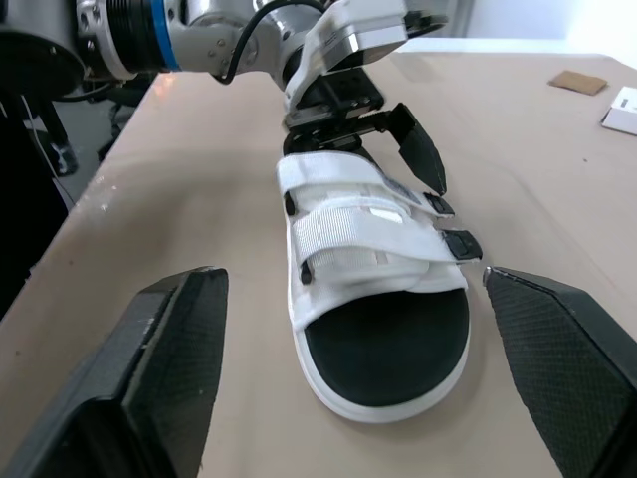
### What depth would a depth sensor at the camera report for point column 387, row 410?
17.5 cm

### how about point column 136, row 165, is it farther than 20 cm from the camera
yes

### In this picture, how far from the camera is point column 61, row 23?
25.3 cm

